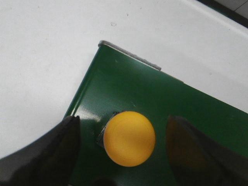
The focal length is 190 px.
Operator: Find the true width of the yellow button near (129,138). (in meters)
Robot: It's about 0.038 meters across.
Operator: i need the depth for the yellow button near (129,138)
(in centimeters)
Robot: Approximately 12.9 centimeters.
